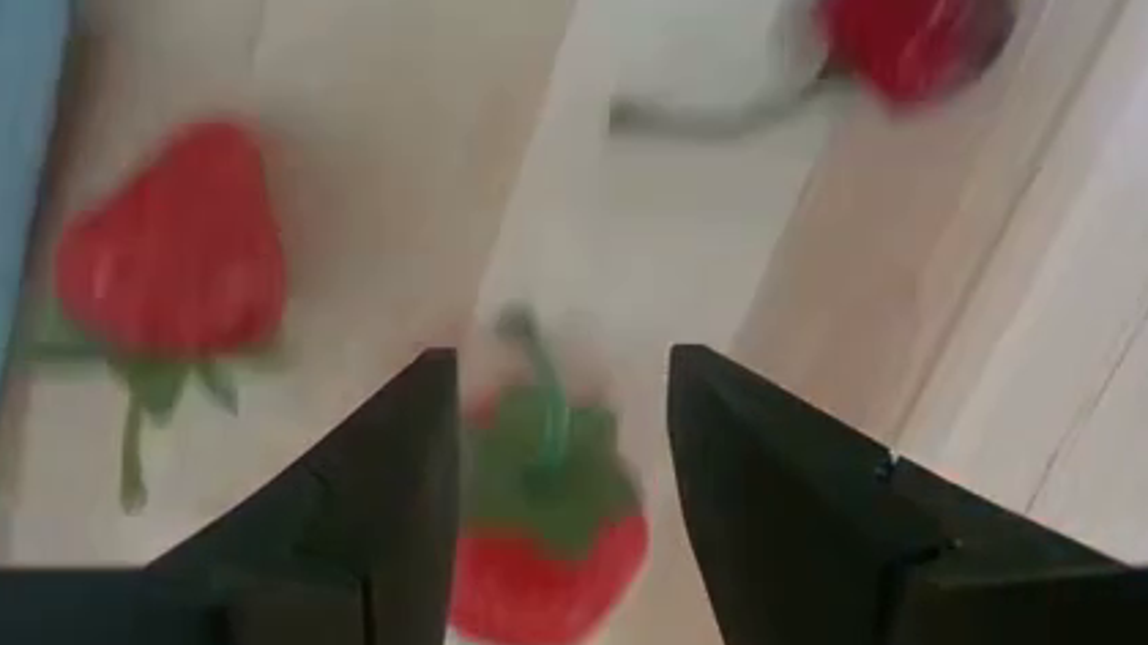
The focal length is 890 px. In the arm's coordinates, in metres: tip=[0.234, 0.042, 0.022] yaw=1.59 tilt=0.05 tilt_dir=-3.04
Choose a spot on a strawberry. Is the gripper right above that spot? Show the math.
Strawberry: at (542, 509)
Where the gripper would land: (547, 267)
Error right in the picture ~ -0.001 m
Error up in the picture ~ -0.032 m
Picture right, in the arm's axes = (cos(yaw), sin(yaw)) = (cos(1.59), sin(1.59)) = (-0.019, 1.000)
Picture up, in the arm's axes = (-sin(yaw), cos(yaw)) = (-1.000, -0.019)
Move = error right * picture right + error up * picture up = -0.001 * (-0.019, 1.000) + (-0.032) * (-1.000, -0.019) = (0.032, 0.000) m
Goal = tip + move = (0.234, 0.042) + (0.032, 0.000) = (0.266, 0.042) m
Distance to move = sqrt(0.032**2 + 0.000**2) = 0.032 m
Lined up (within 0.02 m)? 0.032 >= 0.02, so no
